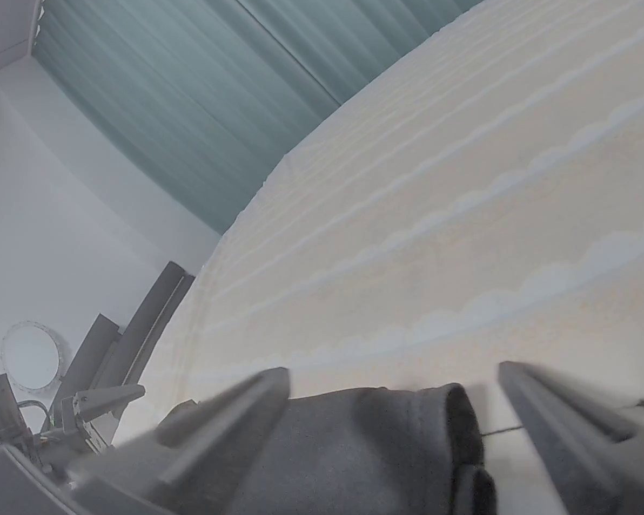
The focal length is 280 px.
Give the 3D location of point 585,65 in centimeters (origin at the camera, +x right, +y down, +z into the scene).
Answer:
(19.3, -14.6, 12.0)

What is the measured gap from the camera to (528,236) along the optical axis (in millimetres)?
106

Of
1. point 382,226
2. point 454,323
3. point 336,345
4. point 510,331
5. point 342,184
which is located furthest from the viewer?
point 342,184

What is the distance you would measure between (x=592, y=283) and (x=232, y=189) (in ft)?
7.187

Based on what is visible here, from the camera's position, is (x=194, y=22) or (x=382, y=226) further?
(x=194, y=22)

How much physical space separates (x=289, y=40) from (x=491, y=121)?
1.450 meters

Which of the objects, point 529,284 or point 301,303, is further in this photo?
point 301,303

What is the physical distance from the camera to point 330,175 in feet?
1.441

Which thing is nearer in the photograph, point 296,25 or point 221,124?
point 296,25

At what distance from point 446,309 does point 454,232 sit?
50 millimetres

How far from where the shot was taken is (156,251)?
2.132 m

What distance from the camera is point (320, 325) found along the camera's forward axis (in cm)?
20.3

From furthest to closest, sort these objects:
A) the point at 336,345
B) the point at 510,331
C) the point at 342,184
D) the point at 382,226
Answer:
the point at 342,184
the point at 382,226
the point at 336,345
the point at 510,331

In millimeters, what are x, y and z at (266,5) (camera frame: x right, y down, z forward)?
(-348, -1220, 1085)

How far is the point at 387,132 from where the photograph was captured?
0.364 m

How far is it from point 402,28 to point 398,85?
83.8 centimetres

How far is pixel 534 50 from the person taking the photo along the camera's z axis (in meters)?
0.188

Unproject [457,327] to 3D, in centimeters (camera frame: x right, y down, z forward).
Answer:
(5.9, 3.3, 11.4)

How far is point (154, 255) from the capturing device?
7.022ft

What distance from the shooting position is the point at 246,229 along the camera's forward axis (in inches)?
29.66

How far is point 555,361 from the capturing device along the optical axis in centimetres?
7.2

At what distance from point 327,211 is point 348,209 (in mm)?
50

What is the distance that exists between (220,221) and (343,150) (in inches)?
82.09
